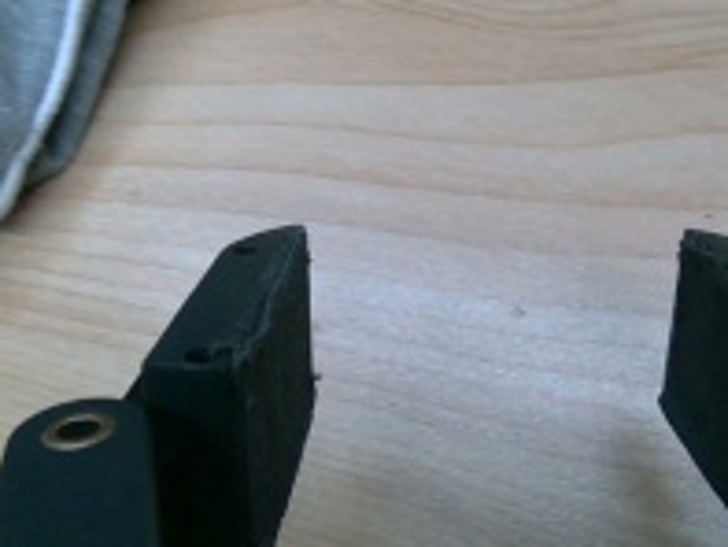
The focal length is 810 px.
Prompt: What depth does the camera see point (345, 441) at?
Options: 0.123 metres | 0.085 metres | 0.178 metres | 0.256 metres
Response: 0.123 metres

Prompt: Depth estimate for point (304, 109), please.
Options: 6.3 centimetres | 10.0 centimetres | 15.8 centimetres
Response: 15.8 centimetres

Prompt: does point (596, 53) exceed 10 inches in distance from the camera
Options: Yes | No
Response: No

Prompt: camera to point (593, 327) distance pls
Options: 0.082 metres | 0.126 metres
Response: 0.126 metres

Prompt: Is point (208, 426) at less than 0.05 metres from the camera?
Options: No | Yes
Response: No

